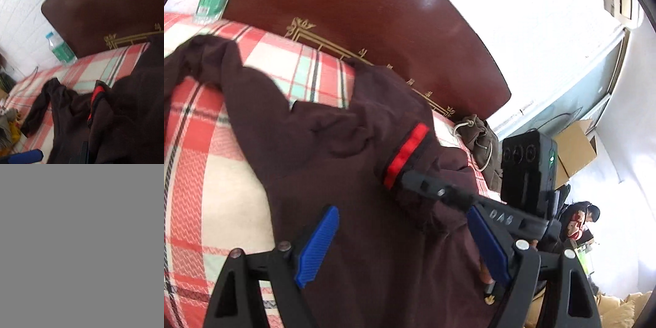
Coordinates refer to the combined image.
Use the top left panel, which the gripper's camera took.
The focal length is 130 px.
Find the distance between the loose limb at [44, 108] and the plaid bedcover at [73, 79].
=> Best guess: 11.0cm.
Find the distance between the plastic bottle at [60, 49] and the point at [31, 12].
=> Best guess: 20.4cm.
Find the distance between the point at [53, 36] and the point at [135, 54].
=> Best guess: 32.1cm.
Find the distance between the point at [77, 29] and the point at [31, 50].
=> Best guess: 36.1cm.
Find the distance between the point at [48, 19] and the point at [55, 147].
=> Best guess: 40.8cm.
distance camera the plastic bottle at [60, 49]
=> It's roughly 48.2cm from the lens.
